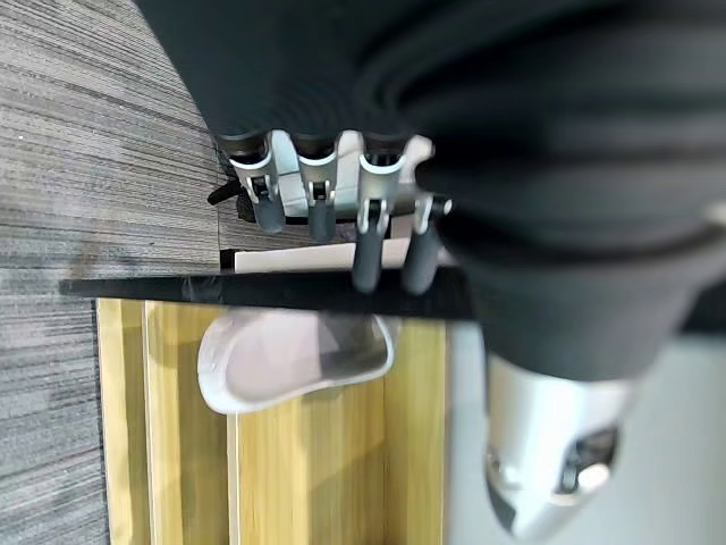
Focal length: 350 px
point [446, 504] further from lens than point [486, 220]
Yes.

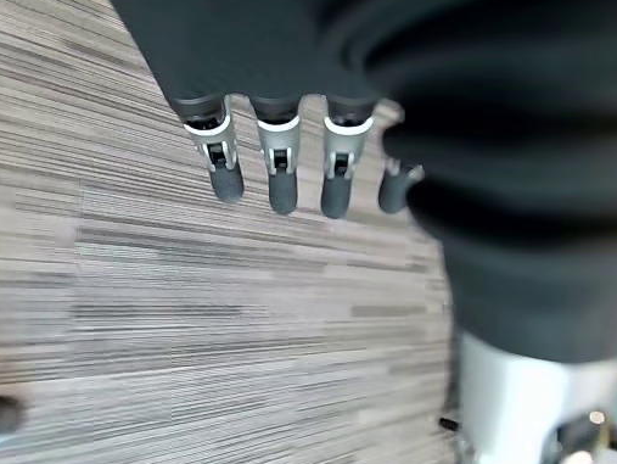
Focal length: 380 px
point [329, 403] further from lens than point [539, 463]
Yes.

